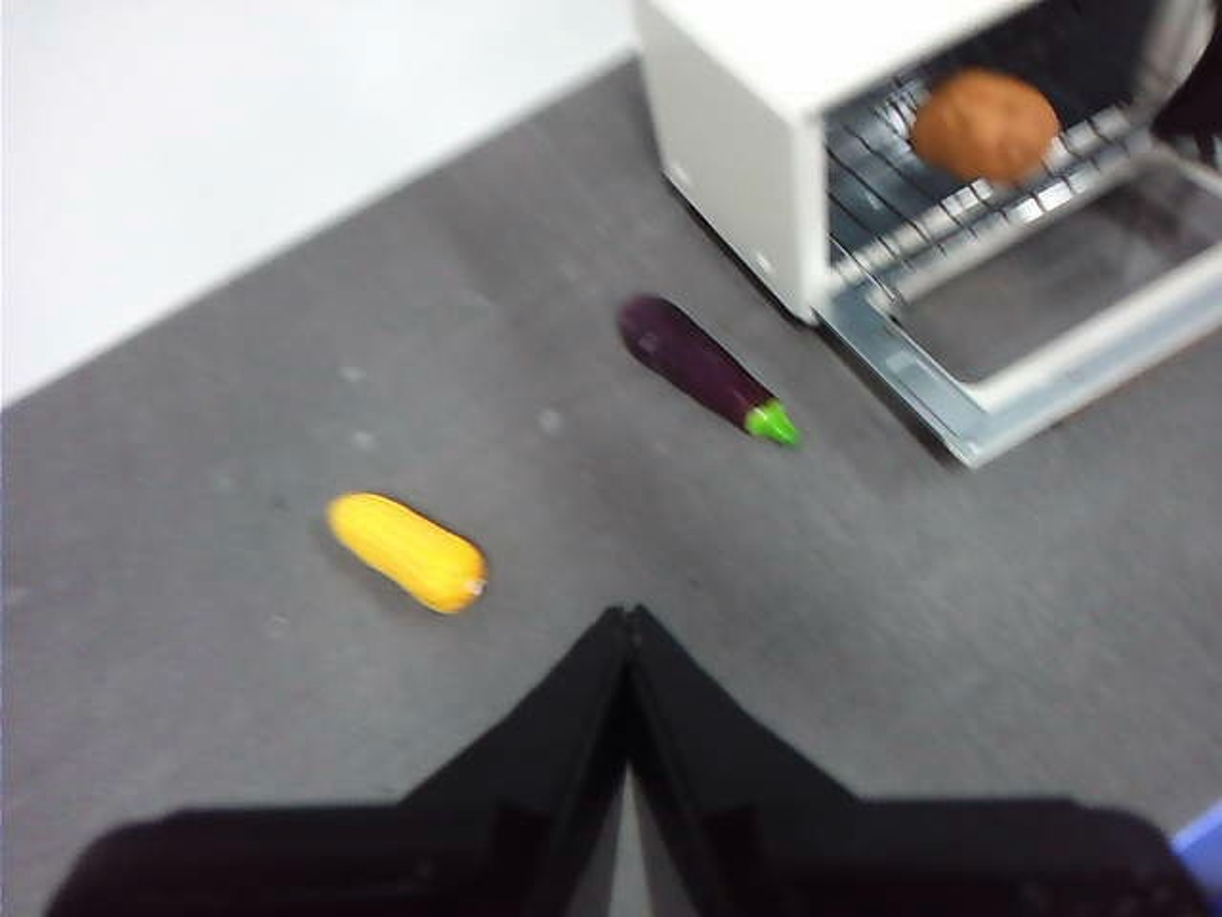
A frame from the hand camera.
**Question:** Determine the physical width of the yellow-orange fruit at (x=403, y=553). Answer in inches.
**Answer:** 1.8 in

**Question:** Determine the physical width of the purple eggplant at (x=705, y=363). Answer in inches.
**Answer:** 1.6 in

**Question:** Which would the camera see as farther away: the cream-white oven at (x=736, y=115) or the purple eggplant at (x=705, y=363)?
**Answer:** the purple eggplant

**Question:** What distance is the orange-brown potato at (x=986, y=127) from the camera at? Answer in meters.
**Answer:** 0.526 m

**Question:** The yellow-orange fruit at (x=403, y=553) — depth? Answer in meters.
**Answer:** 0.556 m

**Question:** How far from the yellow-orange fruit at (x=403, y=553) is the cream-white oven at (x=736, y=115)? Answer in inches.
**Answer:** 13.2 in

